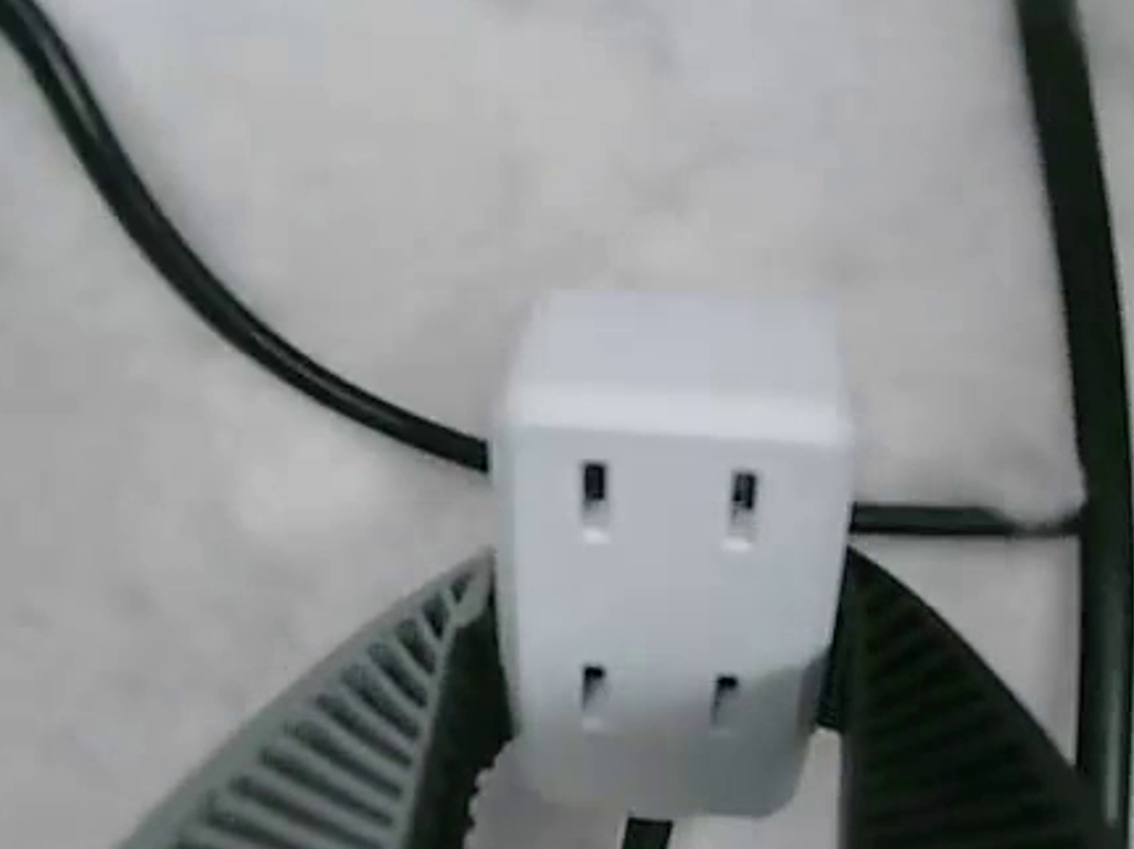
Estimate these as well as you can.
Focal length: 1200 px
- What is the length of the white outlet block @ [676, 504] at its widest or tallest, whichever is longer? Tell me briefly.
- About 4.8 centimetres, I think.
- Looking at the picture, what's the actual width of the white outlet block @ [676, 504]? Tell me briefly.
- About 2.9 centimetres.
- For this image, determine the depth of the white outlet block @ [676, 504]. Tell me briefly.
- Maybe 9.7 centimetres.
